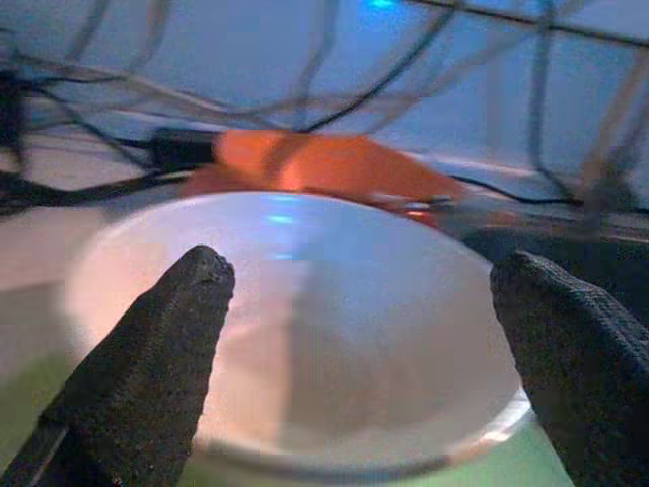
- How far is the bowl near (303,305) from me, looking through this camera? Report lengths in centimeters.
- about 21.8 cm
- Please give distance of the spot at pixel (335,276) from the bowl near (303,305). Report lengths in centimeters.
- about 2.3 cm
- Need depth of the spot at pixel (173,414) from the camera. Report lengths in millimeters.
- about 68 mm
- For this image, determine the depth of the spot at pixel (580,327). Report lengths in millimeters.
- about 70 mm
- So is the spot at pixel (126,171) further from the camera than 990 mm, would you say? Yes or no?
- no
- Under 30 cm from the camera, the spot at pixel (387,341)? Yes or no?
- yes
